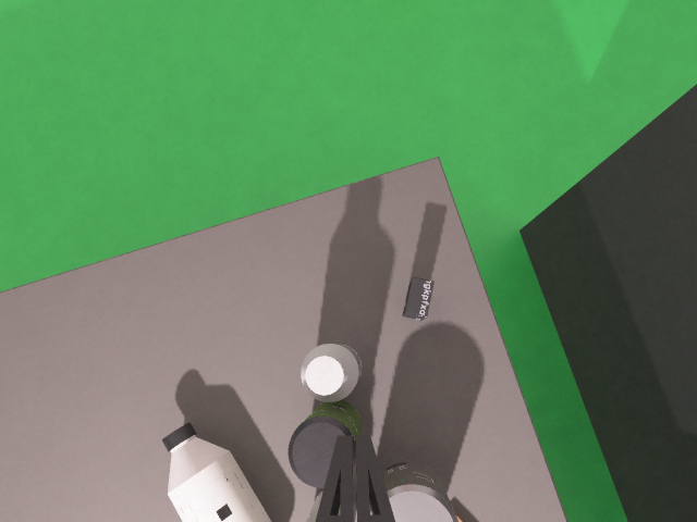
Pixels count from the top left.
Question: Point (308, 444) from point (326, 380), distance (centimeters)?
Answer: Approx. 5.0 centimetres.

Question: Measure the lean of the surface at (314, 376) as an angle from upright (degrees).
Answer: Approx. 90°.

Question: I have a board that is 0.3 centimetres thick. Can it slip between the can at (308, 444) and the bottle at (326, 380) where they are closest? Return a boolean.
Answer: True

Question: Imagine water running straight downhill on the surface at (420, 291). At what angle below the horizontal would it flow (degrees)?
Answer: Approx. 0°.

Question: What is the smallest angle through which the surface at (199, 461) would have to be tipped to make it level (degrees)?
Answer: Approx. 46°.

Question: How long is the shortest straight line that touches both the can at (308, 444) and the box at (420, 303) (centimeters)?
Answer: Approx. 10.4 centimetres.

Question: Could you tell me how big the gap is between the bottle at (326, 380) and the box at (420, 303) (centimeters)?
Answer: Approx. 6.1 centimetres.

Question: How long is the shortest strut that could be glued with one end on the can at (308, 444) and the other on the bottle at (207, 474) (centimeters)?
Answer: Approx. 6.9 centimetres.

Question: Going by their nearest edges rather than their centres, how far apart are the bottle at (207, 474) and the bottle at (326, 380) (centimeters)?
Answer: Approx. 10.5 centimetres.

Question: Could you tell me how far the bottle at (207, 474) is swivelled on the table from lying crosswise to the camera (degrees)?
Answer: Approx. 56°.

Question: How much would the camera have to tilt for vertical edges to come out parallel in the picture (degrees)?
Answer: Approx. 80°.

